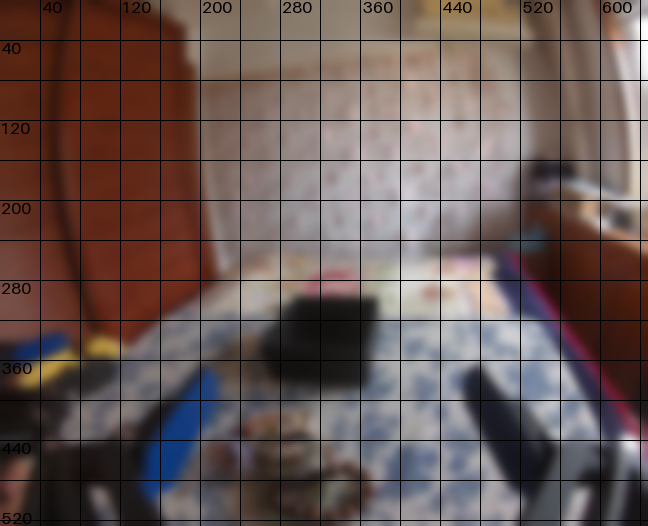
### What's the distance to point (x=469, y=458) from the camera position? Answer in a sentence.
The scene depth at point (x=469, y=458) is 20.6 cm.

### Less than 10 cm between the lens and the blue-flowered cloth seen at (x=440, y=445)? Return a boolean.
False

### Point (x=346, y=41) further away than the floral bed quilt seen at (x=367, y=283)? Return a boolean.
True

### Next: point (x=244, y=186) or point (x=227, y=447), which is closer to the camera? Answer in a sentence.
Looking at point (x=244, y=186) and point (x=227, y=447), the camera sits closer to point (x=227, y=447).

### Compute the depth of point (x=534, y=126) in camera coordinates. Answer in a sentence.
From the viewpoint of this photo, point (x=534, y=126) is 168.8 cm away.

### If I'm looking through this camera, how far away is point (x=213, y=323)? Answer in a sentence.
The z-distance from the camera to point (x=213, y=323) is 51.2 cm.

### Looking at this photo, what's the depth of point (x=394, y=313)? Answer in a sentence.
The depth of point (x=394, y=313) is 104.0 cm.

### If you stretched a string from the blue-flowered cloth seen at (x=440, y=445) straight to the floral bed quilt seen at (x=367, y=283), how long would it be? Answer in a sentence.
The real-world distance between the blue-flowered cloth seen at (x=440, y=445) and the floral bed quilt seen at (x=367, y=283) is approximately 109.3 cm.

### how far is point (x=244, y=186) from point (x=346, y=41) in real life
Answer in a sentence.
The actual distance between point (x=346, y=41) and point (x=244, y=186) is close to 140.1 cm.

